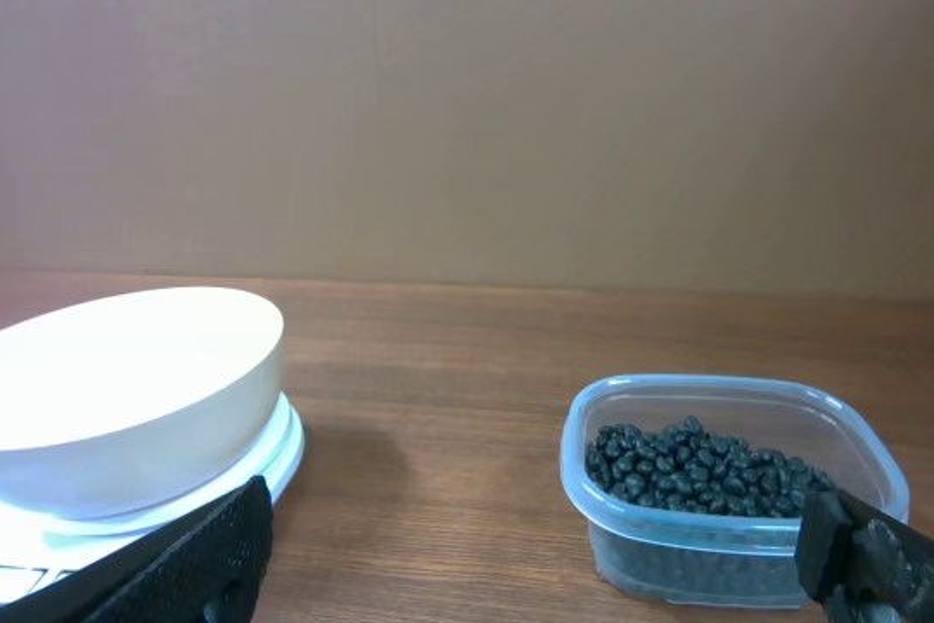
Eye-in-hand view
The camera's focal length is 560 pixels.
Identify whether the bowl located at (127,397) is left or right of the gripper in the image.
Left, that's it.
In the direction the gripper is pointing, how far off is the bowl located at (127,397)? Use cm.
Still 22.8cm.
